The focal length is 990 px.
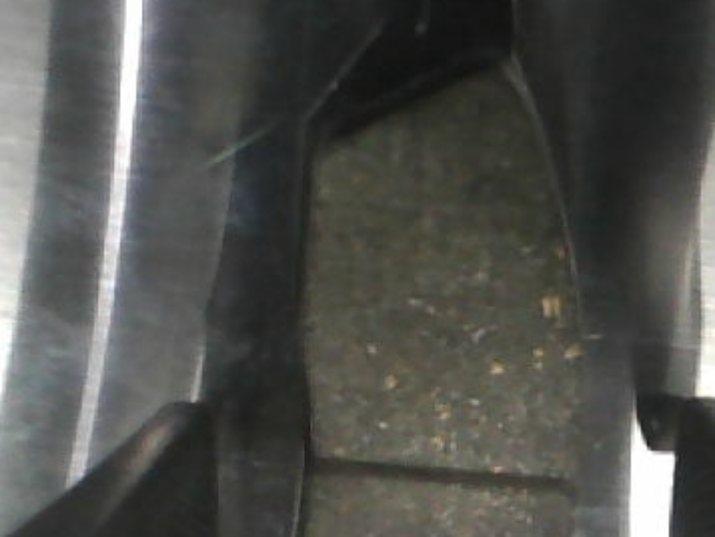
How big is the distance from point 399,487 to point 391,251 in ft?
0.092

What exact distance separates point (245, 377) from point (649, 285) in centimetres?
5.2

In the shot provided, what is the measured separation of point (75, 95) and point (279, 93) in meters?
0.024

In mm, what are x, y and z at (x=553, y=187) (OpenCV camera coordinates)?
(20, -8, 101)

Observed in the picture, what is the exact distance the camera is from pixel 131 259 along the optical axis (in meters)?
0.124

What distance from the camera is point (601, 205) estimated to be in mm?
113

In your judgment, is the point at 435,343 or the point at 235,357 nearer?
the point at 435,343

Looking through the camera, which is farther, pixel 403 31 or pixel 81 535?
pixel 403 31

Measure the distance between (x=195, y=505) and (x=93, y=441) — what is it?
0.100 ft

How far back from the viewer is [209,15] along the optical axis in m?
0.111

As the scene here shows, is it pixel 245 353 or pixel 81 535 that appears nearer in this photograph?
pixel 81 535

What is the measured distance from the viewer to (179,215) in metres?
0.121

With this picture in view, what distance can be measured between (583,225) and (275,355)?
0.042 metres

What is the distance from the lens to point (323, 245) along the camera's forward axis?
0.100 m

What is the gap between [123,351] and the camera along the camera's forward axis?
0.129m

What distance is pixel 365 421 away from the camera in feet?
0.352

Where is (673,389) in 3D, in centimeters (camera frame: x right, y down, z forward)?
(3.9, 1.5, 12.1)

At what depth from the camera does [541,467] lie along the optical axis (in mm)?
108

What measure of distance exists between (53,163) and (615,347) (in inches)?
2.80

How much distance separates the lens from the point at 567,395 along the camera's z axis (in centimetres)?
10.4

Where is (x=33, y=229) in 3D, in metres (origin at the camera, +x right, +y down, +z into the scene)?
(-0.039, -0.005, 0.125)
